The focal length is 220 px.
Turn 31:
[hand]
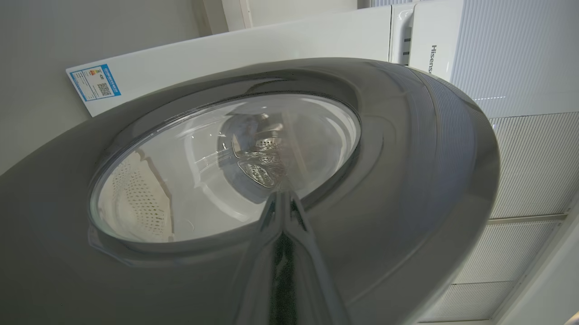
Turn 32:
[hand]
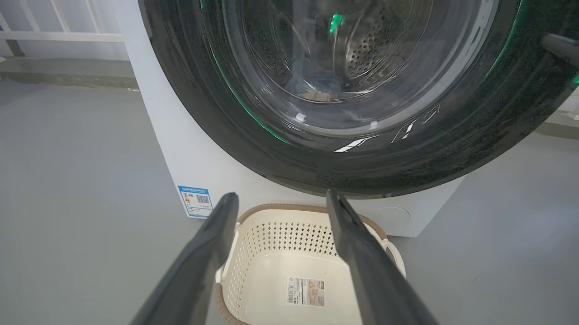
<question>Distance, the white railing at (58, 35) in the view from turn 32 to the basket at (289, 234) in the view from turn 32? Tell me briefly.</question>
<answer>145 centimetres or so.</answer>
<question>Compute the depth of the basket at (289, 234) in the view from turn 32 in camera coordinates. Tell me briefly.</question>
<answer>Maybe 49 centimetres.</answer>
